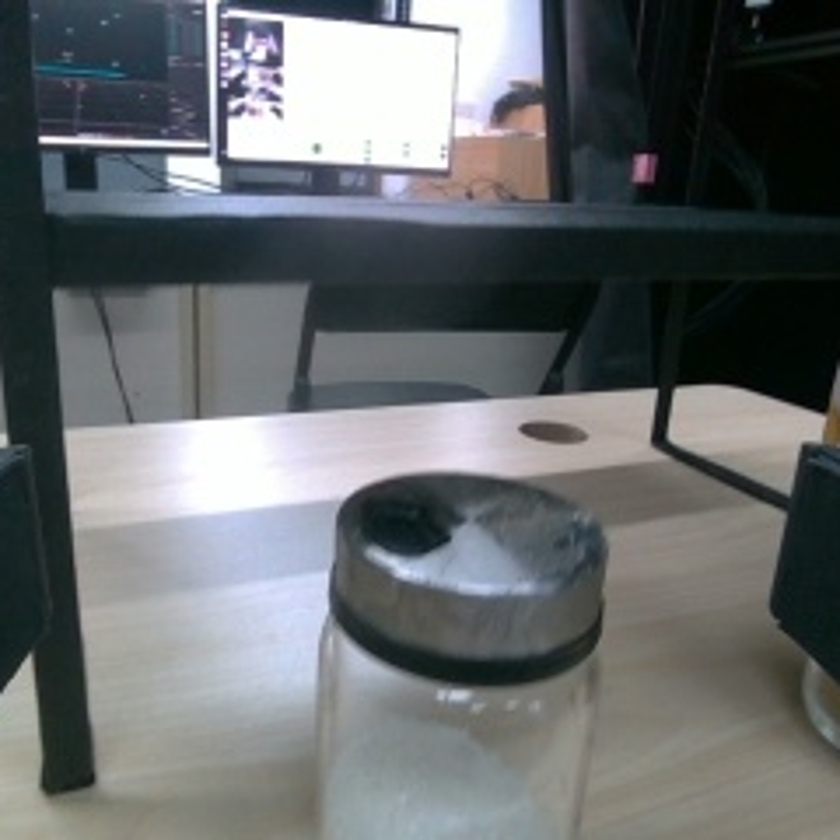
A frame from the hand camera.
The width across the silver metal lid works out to 5.5 cm.
